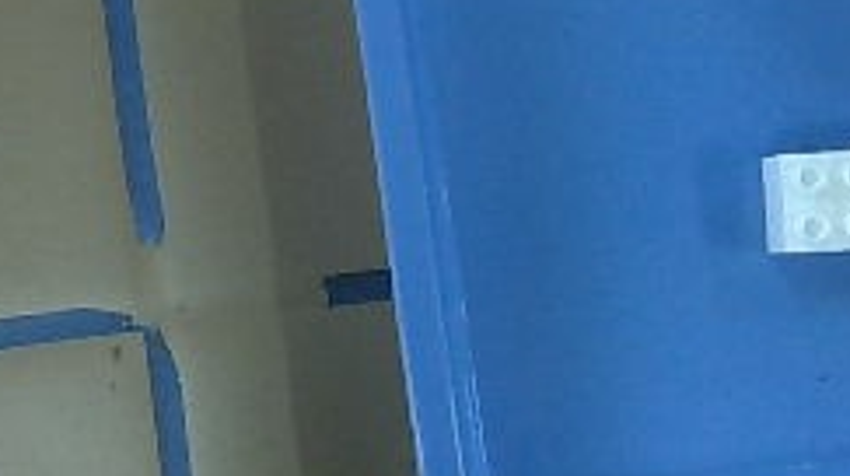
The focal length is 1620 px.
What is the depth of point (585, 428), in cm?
53.3
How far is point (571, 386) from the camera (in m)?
0.534
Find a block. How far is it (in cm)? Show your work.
Pixel: (827, 201)
Edges: (821, 152), (826, 250)
Size in the image = sqrt((826 - 821)^2 + (250 - 152)^2) = 98 px
Actual size: about 3.1 cm
Depth = focal length * actual size / size in the image = 1620 * 3.1 / 98 = 51.2 cm
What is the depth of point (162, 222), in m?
0.535
